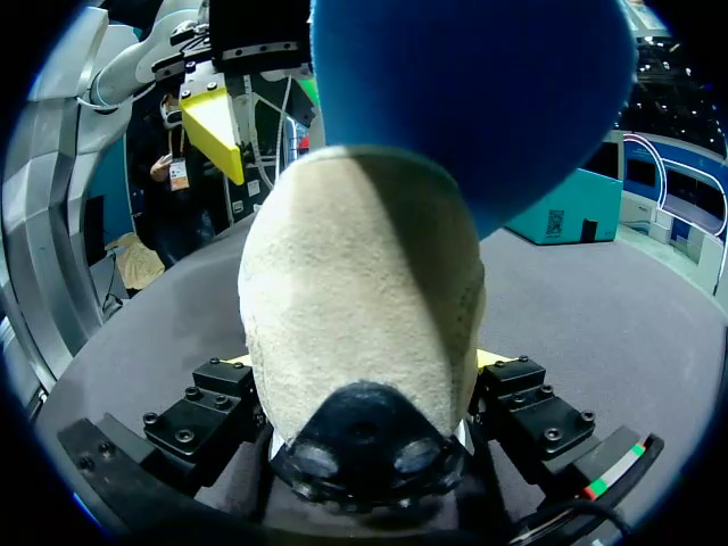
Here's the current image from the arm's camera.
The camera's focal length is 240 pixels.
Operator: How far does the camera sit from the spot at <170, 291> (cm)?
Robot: Approx. 23.9cm.
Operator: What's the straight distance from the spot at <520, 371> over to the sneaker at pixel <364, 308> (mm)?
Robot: Approx. 65mm.
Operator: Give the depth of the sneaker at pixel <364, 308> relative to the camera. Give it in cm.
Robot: Approx. 5.3cm.
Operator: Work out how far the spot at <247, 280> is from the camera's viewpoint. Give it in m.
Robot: Approx. 0.060m.
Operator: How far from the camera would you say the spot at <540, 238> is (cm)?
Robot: Approx. 32.3cm.
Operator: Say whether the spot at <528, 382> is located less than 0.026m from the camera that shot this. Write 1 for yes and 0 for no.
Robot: 0
